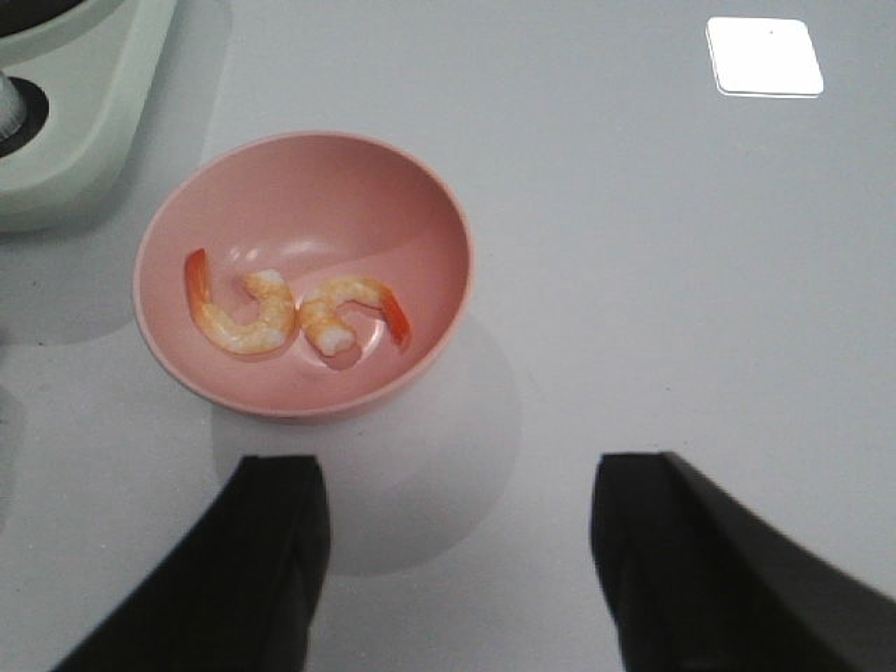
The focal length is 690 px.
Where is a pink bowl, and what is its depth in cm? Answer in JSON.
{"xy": [312, 206], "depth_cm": 32.6}
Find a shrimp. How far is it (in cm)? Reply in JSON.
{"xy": [259, 336], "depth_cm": 30.8}
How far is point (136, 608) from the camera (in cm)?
7.6
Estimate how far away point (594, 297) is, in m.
0.339
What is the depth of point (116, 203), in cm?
36.2
